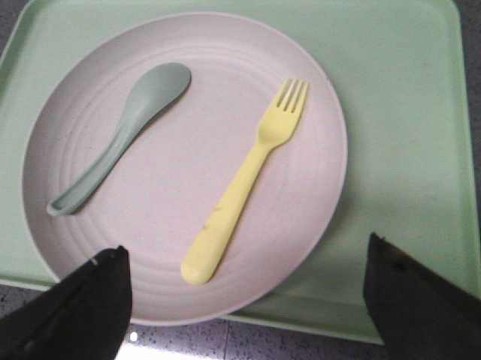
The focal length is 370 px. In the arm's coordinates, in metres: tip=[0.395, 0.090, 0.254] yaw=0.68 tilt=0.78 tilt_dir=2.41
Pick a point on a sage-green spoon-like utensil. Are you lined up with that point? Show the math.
Sage-green spoon-like utensil: pixel (166, 82)
Going straight down, the gripper lands at: (280, 302)
Gap right in the picture ≈ -0.076 m
Gap up in the picture ≈ 0.163 m
Picture right, in the arm's axes = (cos(yaw), sin(yaw)) = (cos(0.68), sin(0.68)) = (0.778, 0.629)
Picture up, in the arm's axes = (-sin(yaw), cos(yaw)) = (-0.629, 0.778)
Move = gap right × picture right + gap up × picture up = -0.076 × (0.778, 0.629) + 0.163 × (-0.629, 0.778) = (-0.162, 0.079) m
Target = tip + move = (0.395, 0.090) + (-0.162, 0.079) = (0.233, 0.169) m
Length of the move = √((-0.162)² + 0.079²) = 0.180 m
Lined up (within 0.02 m)? 0.180 ≥ 0.02, so no
